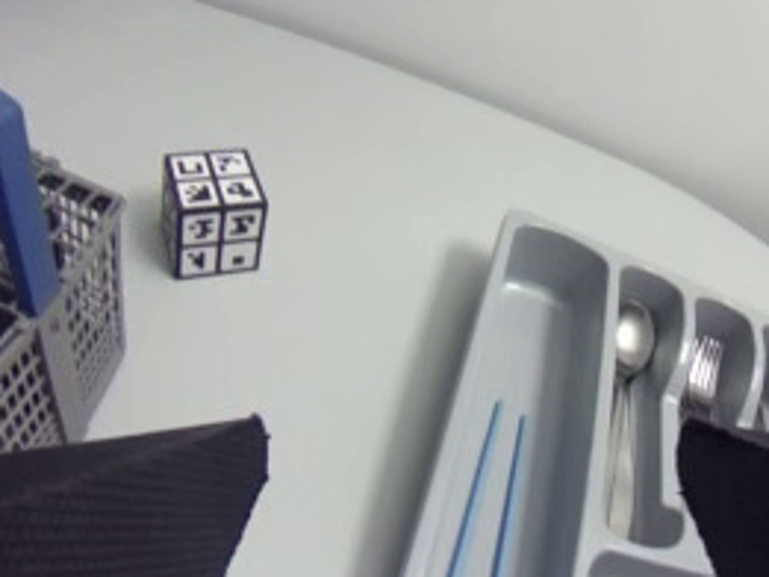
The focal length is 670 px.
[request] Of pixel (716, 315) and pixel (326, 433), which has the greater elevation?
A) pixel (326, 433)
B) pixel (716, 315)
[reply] B) pixel (716, 315)
